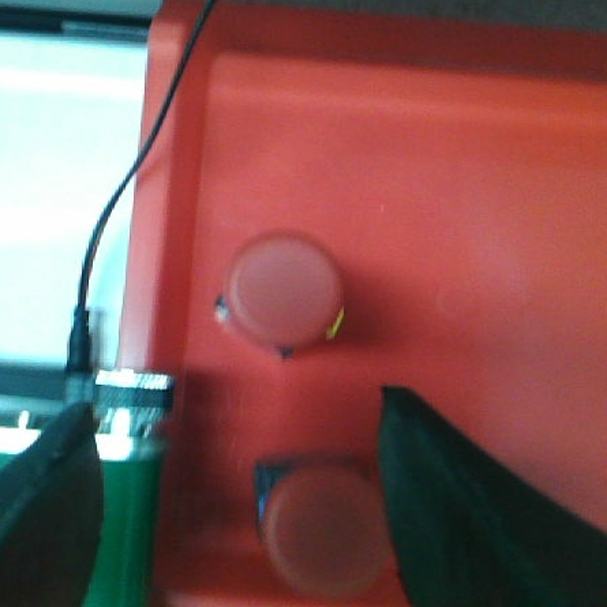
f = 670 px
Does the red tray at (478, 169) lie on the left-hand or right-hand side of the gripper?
right

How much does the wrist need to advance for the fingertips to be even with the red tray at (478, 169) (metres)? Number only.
0.194

